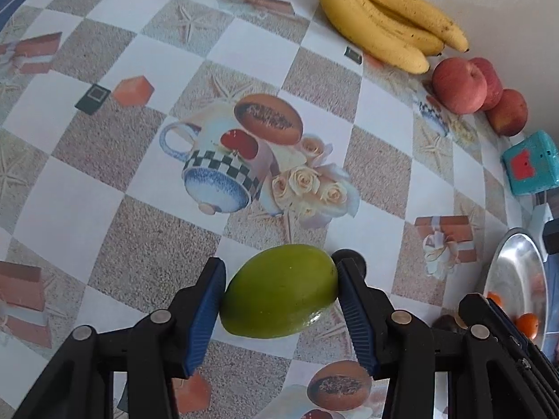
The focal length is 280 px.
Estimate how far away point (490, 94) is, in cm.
28.5
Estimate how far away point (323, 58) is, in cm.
23.5
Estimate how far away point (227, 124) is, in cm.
18.7
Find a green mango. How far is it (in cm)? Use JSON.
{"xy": [281, 291], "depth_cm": 10.2}
